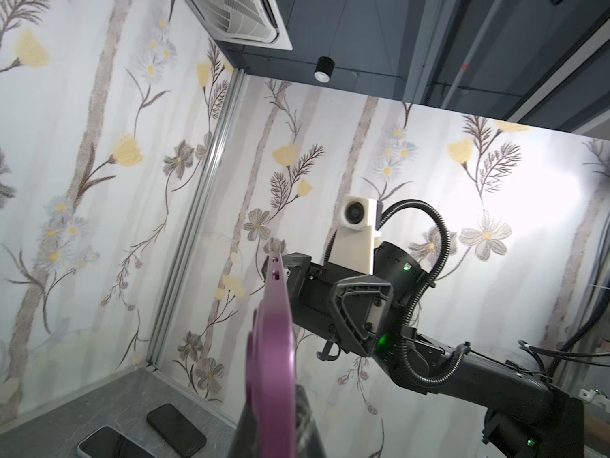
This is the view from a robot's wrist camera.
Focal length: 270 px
Suppose a robot must pull the pale case at column 118, row 455, not push it, so it ends up further off-centre in the image. Which side of the pale case at column 118, row 455 should the gripper hold, right or left? Left.
To reach the black phone from the image centre, should the gripper move away from or towards the image's left edge? Towards.
Say someone nudges the black phone straight toward the middle of the picture. Would it slide left or right? Right.
